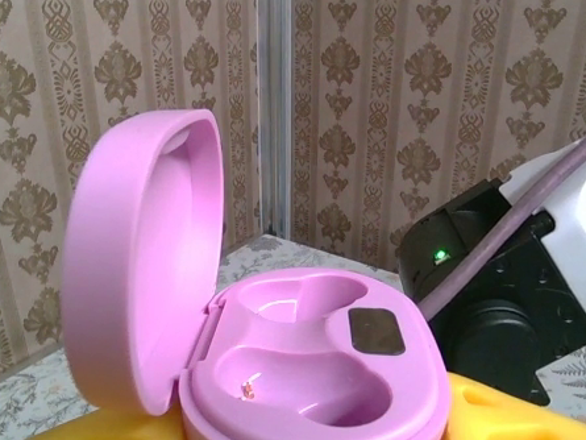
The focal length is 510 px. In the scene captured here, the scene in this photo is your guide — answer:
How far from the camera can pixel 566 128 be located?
628mm

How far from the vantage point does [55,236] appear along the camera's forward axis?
61.2 cm

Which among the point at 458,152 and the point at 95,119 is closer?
the point at 95,119

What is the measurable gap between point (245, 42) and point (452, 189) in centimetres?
38.8

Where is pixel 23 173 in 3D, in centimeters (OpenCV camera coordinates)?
(-29.4, -5.1, 56.1)

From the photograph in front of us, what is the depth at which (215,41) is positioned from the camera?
746 mm

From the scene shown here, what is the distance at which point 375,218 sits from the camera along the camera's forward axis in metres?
0.836

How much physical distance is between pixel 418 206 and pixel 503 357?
1.976 ft

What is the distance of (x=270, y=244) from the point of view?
86.1 cm

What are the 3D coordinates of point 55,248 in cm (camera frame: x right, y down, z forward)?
(-28.3, 3.4, 61.5)

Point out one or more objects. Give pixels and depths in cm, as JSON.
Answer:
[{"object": "pink charging case", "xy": [312, 385], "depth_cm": 7.9}]

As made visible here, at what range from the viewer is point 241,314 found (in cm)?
9.2

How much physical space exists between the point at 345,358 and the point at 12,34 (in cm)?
56.7

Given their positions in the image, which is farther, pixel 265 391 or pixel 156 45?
pixel 156 45

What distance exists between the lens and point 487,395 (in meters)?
0.080

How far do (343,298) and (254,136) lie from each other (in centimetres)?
78.6

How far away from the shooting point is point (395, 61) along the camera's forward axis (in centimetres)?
73.0
